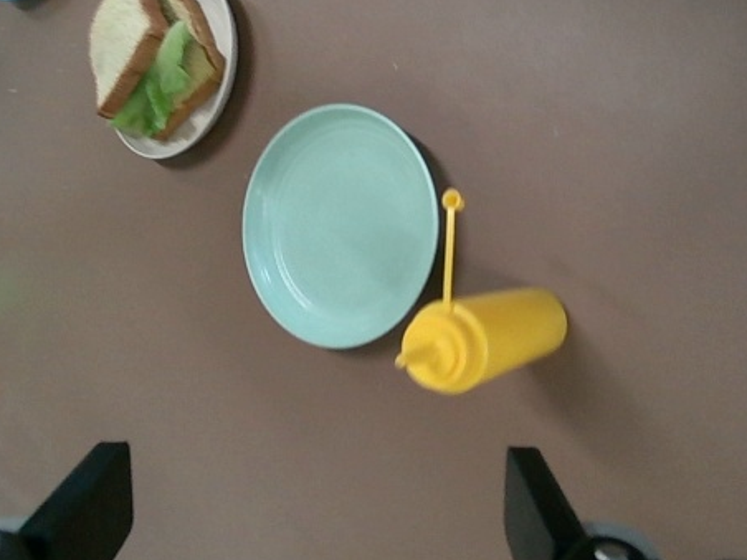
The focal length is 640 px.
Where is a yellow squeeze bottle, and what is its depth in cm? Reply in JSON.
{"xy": [463, 341], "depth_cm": 33.2}
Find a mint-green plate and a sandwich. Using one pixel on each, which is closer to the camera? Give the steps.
Mint-green plate: pixel (341, 215), depth ≈ 53.9 cm
Sandwich: pixel (157, 63), depth ≈ 60.9 cm
Compare the depths: 53.9 < 60.9
Answer: mint-green plate
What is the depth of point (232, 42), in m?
0.594
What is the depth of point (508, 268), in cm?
46.0
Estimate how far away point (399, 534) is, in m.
0.502
